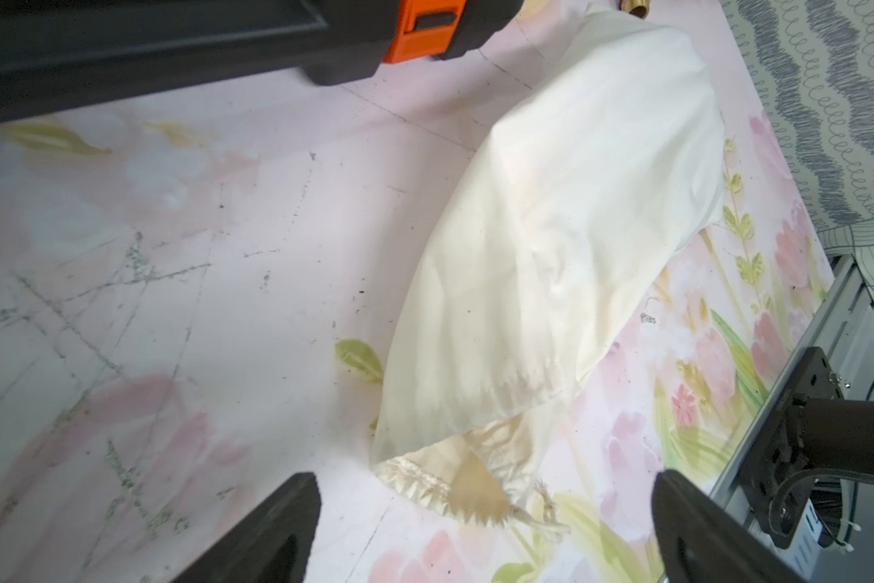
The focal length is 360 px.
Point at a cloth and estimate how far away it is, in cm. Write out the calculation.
Position in the image: (592, 187)
Endpoints: (426, 506), (677, 31)
Apparent size = √((677 − 426)² + (506 − 31)²) = 537 px
Actual size ≈ 30.4 cm
Depth = focal length × actual size / apparent size = 360 × 30.4 / 537 = 20.4 cm
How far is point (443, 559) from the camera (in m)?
0.176
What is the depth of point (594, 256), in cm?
19.5
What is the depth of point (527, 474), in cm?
15.1
